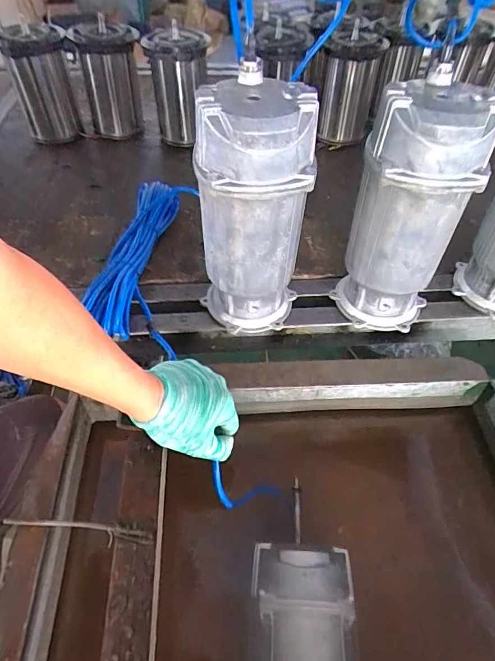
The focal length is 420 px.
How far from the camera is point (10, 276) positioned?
27.4cm

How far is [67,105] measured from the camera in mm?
994

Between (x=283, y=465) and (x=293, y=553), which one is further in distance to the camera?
(x=283, y=465)

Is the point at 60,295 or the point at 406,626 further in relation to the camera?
the point at 406,626

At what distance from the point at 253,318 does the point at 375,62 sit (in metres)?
0.668

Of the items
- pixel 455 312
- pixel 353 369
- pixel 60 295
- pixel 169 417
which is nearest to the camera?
pixel 60 295

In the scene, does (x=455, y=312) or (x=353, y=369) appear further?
(x=455, y=312)

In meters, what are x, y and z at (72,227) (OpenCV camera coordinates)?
(-0.323, -0.190, 0.775)

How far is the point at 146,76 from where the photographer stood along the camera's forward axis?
3.628 feet

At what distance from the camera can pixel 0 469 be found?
575mm

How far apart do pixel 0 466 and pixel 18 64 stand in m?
0.826

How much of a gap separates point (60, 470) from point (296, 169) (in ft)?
1.383

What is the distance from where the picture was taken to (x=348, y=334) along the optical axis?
0.640m

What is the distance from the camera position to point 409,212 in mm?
473

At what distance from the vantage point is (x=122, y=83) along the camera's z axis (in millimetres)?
964

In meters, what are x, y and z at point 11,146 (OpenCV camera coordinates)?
(-0.578, -0.450, 1.031)

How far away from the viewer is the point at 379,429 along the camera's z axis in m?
0.652

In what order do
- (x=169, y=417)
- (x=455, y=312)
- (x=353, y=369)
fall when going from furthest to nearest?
(x=455, y=312), (x=353, y=369), (x=169, y=417)

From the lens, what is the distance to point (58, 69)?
0.938m

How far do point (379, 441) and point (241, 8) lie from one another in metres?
0.608

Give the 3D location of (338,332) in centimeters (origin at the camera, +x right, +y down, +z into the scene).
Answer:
(13.6, 0.3, 63.0)

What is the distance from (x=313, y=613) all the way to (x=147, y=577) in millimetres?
195

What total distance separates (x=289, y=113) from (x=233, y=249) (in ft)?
0.508
